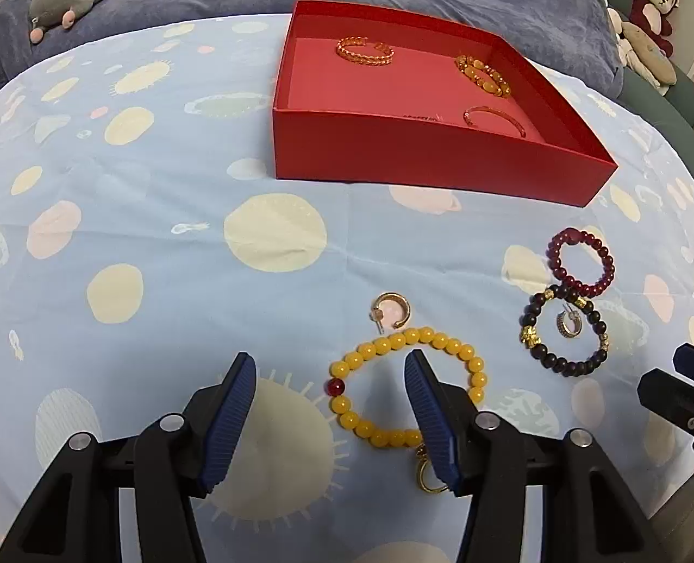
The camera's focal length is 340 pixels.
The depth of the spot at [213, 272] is 15.2 centimetres.
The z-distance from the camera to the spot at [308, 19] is 27.4 centimetres.
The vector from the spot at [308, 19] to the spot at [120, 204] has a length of 27.6 centimetres.
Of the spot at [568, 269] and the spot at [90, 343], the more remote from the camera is the spot at [568, 269].
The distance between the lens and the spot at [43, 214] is 15.3 centimetres.
